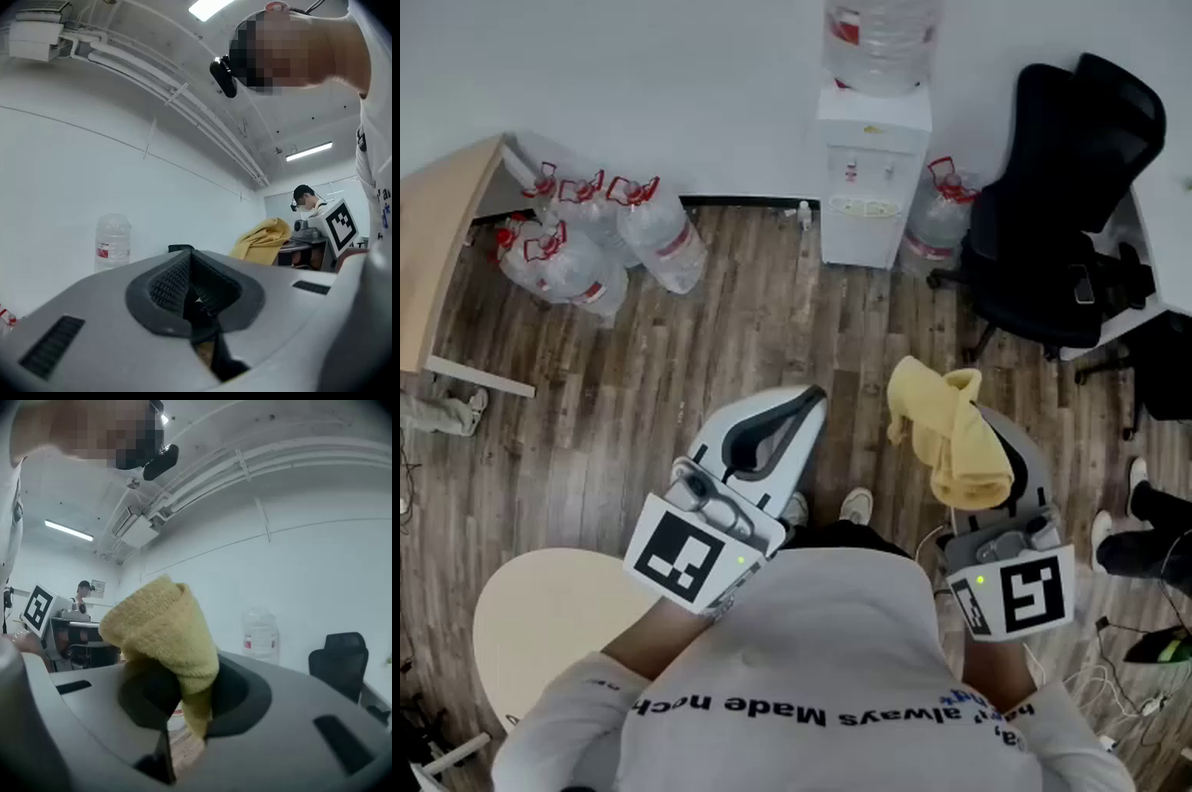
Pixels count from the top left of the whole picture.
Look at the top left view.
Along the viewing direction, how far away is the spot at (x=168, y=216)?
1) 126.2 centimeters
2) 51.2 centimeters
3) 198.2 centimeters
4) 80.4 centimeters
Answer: 1)
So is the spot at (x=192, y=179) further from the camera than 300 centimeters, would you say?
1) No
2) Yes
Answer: 1)
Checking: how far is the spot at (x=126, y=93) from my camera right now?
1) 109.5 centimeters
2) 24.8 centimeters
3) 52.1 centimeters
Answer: 1)
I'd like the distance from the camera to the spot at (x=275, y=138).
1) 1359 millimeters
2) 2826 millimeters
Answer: 2)
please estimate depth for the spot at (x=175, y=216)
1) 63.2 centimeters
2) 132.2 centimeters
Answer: 2)
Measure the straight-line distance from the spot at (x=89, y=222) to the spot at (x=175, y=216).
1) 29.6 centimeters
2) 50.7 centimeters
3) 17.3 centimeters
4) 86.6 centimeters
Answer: 4)
